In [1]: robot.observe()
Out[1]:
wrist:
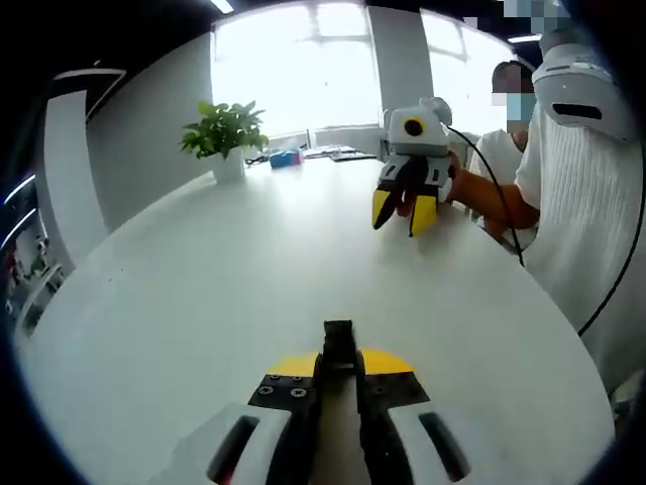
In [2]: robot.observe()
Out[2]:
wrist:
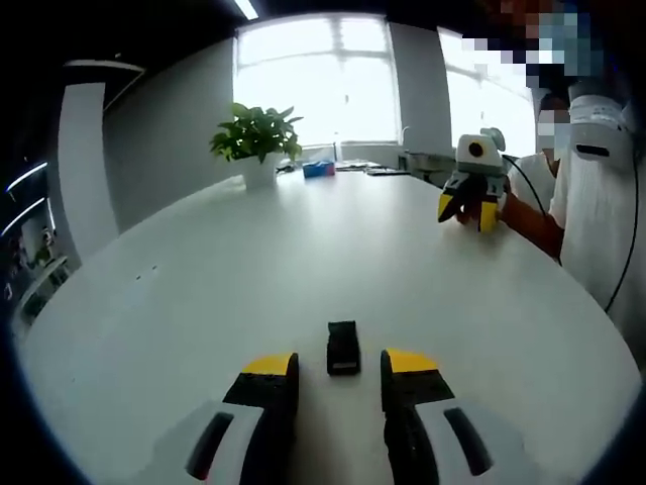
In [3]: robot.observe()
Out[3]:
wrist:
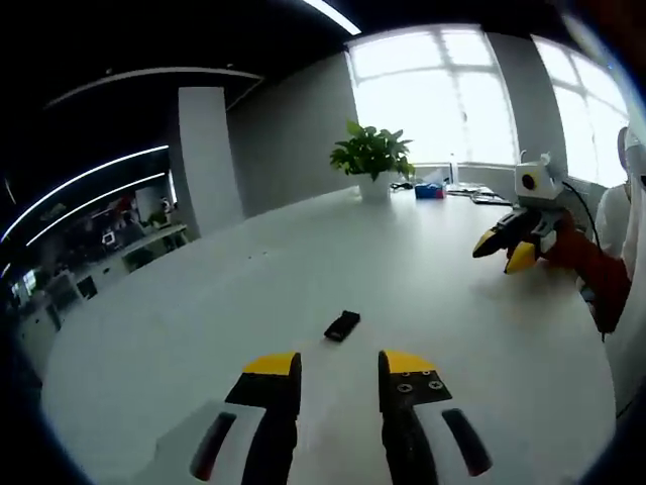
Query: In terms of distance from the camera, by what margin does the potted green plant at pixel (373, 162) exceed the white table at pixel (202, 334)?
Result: 0.563 metres
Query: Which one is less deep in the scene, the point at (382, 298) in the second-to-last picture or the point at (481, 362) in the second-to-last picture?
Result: The point at (481, 362) in the second-to-last picture
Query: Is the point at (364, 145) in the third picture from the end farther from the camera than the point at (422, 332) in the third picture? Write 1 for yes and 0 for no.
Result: 1
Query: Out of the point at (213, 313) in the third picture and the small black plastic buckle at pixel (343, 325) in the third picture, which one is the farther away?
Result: The point at (213, 313) in the third picture
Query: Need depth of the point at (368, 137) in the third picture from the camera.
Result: 0.784 metres
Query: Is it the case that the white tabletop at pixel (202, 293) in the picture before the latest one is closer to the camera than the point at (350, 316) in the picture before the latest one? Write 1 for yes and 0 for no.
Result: 0
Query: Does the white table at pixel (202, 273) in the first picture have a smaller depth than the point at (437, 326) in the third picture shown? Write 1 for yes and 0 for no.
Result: 0
